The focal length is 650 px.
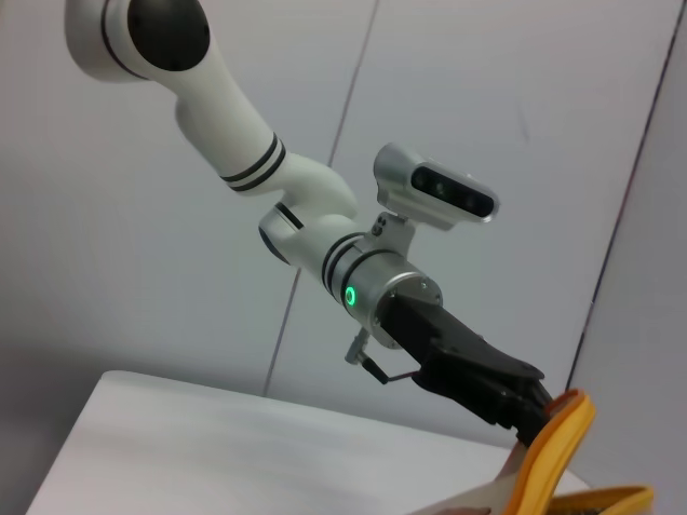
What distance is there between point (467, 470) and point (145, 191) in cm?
50.9

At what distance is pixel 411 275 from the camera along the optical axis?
48.1 centimetres

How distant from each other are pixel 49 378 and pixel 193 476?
291mm

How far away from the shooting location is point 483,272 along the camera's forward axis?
897 mm

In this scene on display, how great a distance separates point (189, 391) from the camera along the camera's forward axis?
0.792 meters

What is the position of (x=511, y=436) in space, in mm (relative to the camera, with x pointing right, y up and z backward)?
(240, -257, -939)

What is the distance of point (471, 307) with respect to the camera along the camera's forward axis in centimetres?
90.0

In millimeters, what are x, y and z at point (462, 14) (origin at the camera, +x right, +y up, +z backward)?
(152, 310, -838)

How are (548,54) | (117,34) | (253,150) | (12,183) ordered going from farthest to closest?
(548,54), (12,183), (253,150), (117,34)

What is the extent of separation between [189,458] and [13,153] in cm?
39.3

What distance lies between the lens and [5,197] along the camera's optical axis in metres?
0.739

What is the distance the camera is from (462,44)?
2.767ft

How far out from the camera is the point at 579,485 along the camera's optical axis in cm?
86.5

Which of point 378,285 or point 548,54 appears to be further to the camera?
point 548,54

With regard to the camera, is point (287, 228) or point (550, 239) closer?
point (287, 228)

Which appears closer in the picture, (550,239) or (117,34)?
(117,34)

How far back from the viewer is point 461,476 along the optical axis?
0.769m

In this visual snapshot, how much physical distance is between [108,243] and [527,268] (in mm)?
550

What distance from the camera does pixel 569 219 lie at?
91.5cm

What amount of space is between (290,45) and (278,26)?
0.026 m

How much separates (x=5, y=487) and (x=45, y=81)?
475 mm

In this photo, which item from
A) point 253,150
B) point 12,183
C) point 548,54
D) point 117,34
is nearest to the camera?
point 117,34

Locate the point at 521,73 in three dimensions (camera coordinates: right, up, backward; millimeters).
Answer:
(235, 243, -868)
